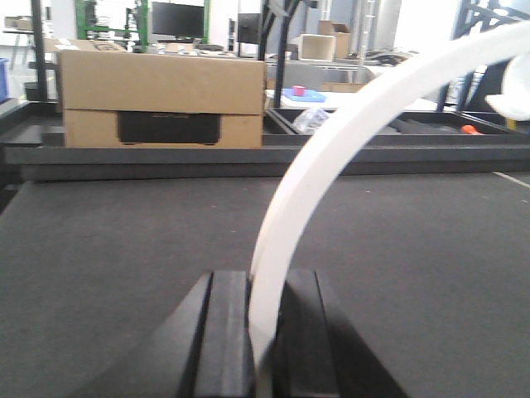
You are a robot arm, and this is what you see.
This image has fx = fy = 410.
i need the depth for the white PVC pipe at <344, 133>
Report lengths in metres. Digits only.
0.093
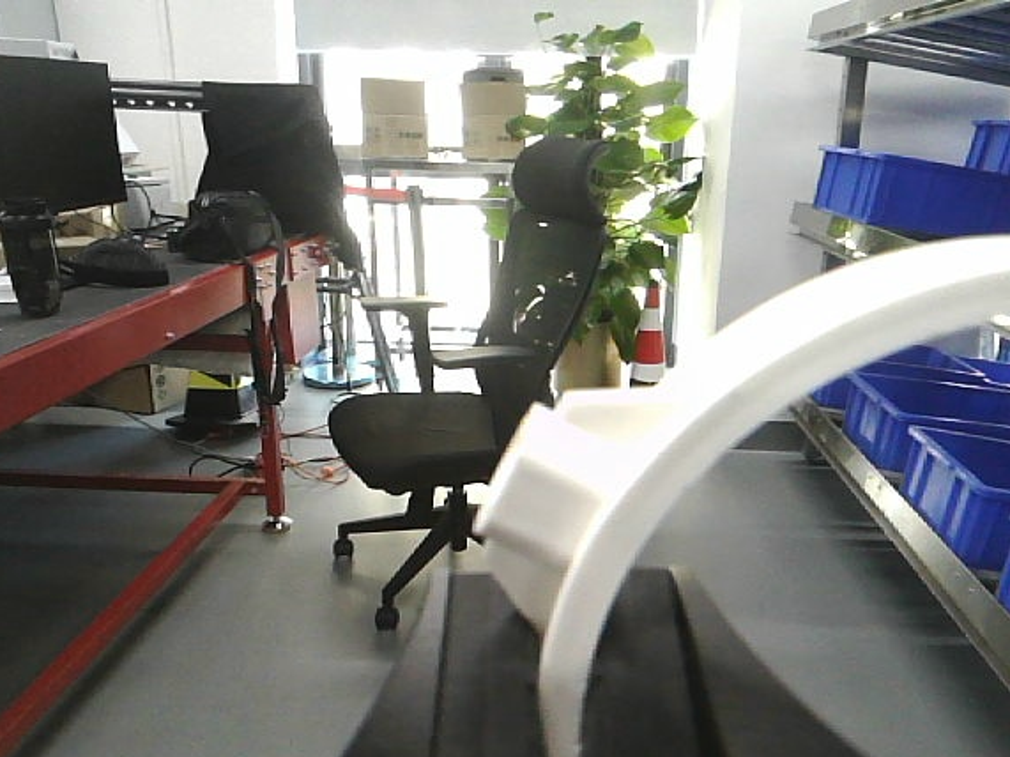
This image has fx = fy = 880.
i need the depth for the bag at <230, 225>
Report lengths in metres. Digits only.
2.187
